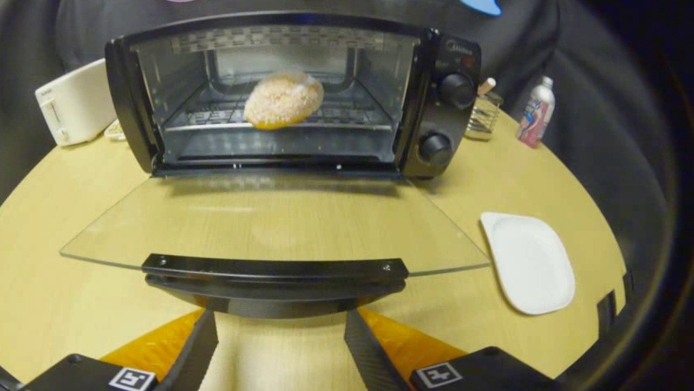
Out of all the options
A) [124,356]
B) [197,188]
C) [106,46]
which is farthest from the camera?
[197,188]

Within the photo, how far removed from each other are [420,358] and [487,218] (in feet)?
0.747

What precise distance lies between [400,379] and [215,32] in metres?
0.258

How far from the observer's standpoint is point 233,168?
23.7 centimetres

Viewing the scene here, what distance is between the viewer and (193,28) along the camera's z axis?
13.8 centimetres

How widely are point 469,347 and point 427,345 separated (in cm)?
11.1

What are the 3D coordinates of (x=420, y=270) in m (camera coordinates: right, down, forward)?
(0.066, 0.071, 0.217)

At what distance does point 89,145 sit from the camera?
297 mm

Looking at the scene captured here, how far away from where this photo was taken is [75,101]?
237 mm

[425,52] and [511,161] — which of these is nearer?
[425,52]

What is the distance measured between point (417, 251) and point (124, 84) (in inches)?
12.19

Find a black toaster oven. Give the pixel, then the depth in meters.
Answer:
(442, 108), 0.229 meters

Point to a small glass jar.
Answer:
(482, 113)

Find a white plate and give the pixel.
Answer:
(528, 261)

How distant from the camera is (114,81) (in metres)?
0.145

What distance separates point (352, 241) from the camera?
0.756 ft

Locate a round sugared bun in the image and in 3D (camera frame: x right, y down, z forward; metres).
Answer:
[283,99], at (-0.046, -0.088, 0.196)

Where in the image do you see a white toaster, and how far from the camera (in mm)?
(75, 102), 238 mm

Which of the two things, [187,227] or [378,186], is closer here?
[187,227]

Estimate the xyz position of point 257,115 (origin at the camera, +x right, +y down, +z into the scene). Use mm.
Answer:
(-67, -73, 195)

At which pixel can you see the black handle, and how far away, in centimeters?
(275, 284), 11.7 centimeters

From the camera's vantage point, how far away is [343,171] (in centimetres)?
26.0

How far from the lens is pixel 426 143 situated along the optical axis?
25.3 cm
